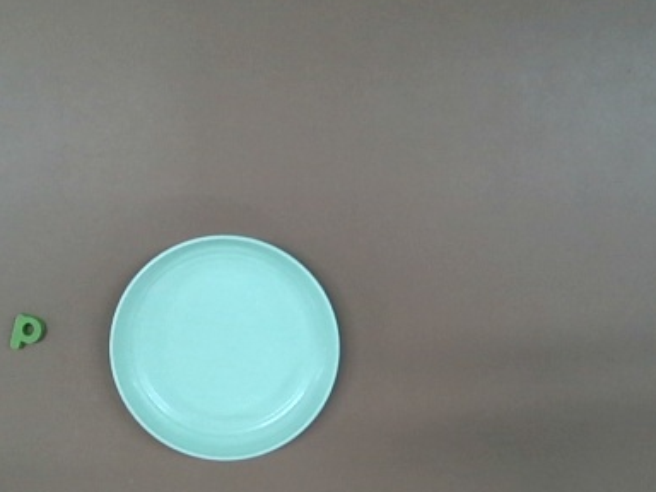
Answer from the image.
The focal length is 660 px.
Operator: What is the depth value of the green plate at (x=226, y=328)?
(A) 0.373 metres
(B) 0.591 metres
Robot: B
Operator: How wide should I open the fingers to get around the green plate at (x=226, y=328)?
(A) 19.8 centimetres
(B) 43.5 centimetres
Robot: A
